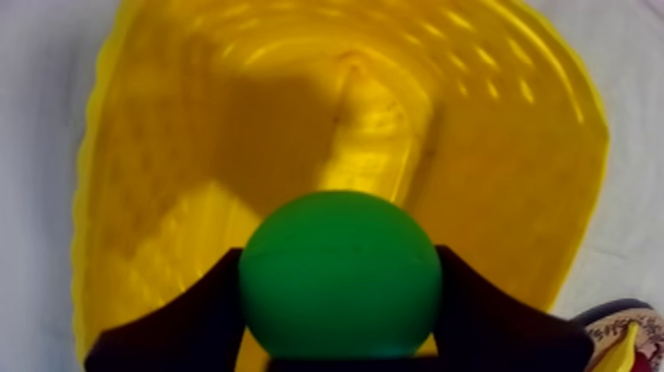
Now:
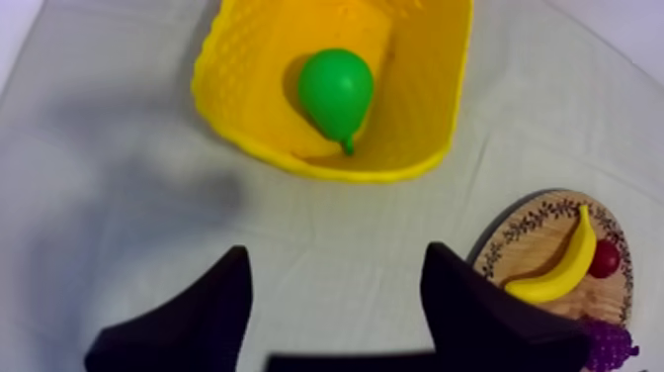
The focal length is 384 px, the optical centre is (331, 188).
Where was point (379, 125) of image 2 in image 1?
hidden
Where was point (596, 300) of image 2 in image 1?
out of view
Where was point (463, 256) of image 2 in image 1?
out of view
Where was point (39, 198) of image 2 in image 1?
out of view
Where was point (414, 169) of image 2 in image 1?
out of view
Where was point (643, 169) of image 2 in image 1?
out of view
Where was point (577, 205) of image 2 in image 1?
[629, 319]
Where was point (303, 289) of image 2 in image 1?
out of view
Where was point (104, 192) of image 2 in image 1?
[55, 333]
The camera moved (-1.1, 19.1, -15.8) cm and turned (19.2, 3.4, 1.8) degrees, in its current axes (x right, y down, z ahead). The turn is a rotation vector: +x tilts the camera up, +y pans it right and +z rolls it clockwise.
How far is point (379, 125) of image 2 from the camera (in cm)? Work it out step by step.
Match in image 1: hidden, so can't triangulate
Estimated depth ≈ 36.1 cm
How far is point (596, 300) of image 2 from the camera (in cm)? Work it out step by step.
Match in image 1: out of view, so can't triangulate
Estimated depth ≈ 41.6 cm
